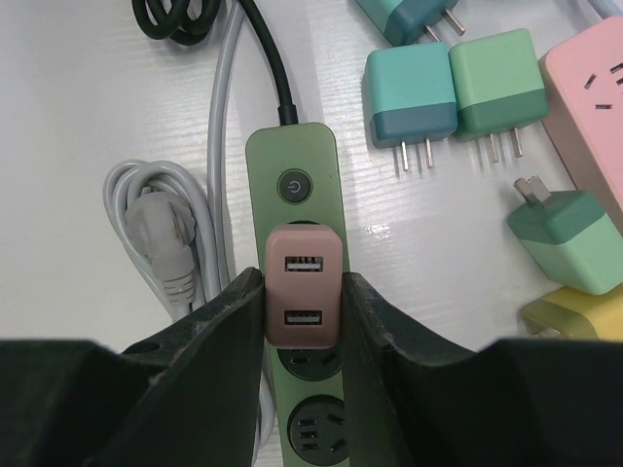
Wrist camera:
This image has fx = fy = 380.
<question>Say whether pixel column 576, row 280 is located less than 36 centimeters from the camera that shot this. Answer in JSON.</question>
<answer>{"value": true}</answer>
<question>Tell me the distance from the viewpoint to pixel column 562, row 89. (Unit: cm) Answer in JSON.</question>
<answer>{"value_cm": 18.3}</answer>
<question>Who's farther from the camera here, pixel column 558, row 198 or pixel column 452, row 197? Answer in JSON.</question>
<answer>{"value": "pixel column 452, row 197"}</answer>
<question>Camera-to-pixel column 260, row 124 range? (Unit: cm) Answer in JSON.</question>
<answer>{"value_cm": 21.7}</answer>
